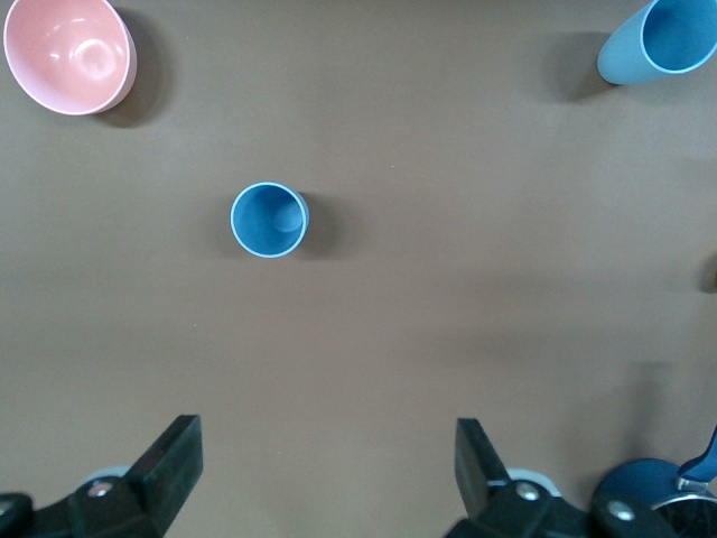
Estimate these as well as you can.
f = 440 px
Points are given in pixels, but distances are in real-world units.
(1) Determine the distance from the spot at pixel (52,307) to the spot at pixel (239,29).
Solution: 17.4in
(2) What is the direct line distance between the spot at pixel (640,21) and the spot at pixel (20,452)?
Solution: 37.4in
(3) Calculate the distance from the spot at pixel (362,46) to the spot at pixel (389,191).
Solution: 6.8in
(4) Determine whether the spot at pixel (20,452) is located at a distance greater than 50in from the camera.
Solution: No
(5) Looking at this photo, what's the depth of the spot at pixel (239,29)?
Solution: 20.1in
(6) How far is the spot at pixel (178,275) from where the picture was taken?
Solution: 22.6in
